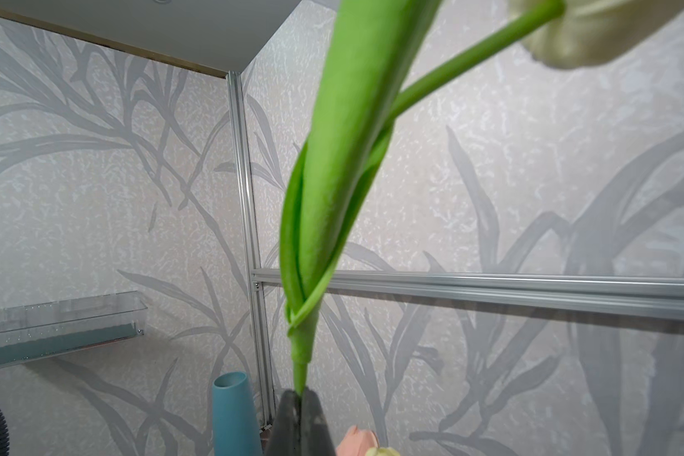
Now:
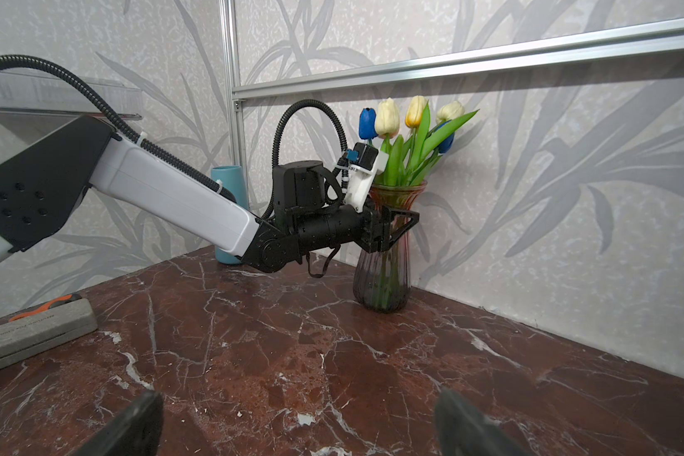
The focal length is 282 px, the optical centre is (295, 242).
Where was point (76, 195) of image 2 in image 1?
moved
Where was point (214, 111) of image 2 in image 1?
[234, 293]
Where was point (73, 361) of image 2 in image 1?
out of view
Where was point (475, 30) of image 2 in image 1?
[506, 243]
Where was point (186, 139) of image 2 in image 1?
[203, 328]
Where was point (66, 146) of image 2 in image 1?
moved
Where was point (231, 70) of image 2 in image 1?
[251, 252]
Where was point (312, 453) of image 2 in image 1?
out of view
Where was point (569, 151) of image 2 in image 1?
out of view
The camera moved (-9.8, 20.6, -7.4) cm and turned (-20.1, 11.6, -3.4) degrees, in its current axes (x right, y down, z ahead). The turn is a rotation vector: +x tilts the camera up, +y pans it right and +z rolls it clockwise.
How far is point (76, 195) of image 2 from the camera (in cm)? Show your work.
Match in image 1: it moved, so can't triangulate
Depth ≈ 25.2 cm
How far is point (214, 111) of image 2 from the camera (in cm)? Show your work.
Match in image 1: (234, 293)
Lens distortion: small, but non-square pixels can throw off triangulation
Depth ≈ 83.2 cm
